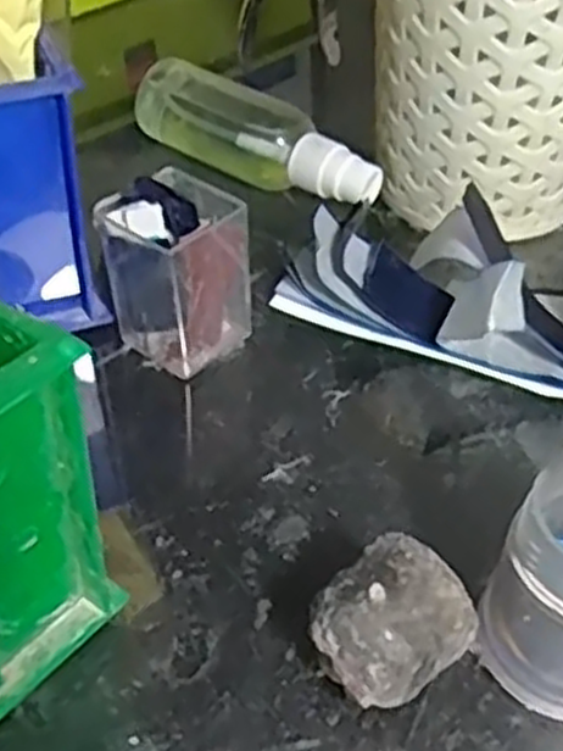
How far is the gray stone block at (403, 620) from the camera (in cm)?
22.5
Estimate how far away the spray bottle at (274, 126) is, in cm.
38.7
